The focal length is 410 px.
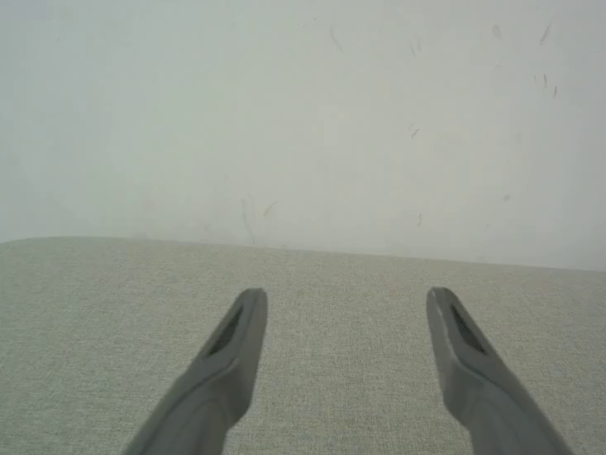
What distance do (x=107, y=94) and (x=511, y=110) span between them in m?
0.533

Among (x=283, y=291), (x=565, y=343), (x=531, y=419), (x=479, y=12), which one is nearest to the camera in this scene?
(x=531, y=419)

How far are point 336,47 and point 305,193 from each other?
0.671ft

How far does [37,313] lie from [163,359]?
136 millimetres

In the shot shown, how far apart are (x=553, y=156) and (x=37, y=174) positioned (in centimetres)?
74.3

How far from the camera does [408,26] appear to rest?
0.488 meters

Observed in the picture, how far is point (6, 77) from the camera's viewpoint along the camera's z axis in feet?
1.885

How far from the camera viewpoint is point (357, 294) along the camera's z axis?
36.6 cm

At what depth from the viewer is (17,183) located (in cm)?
65.0

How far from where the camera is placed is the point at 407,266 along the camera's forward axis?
415mm

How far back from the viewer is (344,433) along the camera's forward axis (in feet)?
0.750

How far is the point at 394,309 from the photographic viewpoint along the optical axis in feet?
1.112

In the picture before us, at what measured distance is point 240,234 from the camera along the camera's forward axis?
0.654 meters

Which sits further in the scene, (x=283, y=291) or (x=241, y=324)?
(x=283, y=291)

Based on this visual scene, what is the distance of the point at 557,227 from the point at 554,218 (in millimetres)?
18

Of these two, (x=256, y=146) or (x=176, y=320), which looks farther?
(x=256, y=146)

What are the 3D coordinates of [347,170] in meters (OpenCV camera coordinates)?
(0.064, -0.082, 0.585)

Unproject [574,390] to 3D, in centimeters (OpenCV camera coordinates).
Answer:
(17.9, 10.8, 24.4)

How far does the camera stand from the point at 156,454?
6.3cm

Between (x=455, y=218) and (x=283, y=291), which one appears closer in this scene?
(x=283, y=291)

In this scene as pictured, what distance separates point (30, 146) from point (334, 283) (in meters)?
0.498

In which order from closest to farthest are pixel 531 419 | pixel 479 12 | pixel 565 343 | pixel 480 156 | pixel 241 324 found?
pixel 531 419
pixel 241 324
pixel 565 343
pixel 479 12
pixel 480 156

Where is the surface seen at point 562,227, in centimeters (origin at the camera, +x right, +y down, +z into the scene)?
(40.6, 0.0, 59.1)
